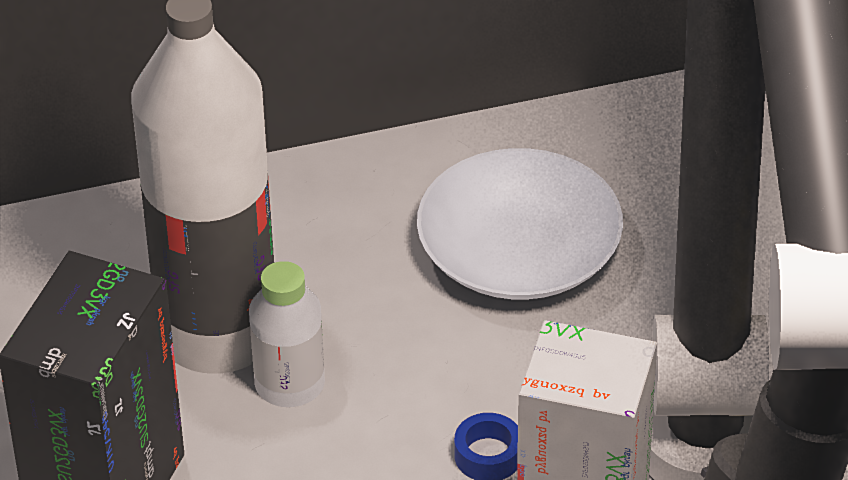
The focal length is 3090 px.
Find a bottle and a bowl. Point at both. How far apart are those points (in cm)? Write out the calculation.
Bottle: at (286, 337), depth ~ 213.5 cm
Bowl: at (519, 223), depth ~ 230.5 cm
Offset in the image plane ~ 18.4 cm
Depth offset = 230.5 - 213.5 = 17.0 cm
Distance = sqrt(offset in the image plane**2 + depth offset**2) = sqrt(18.4**2 + 17.0**2) = 25.1 cm
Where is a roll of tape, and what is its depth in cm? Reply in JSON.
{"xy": [486, 430], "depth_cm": 215.8}
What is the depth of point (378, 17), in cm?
230.1
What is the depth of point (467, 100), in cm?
238.6
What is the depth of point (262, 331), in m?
2.137
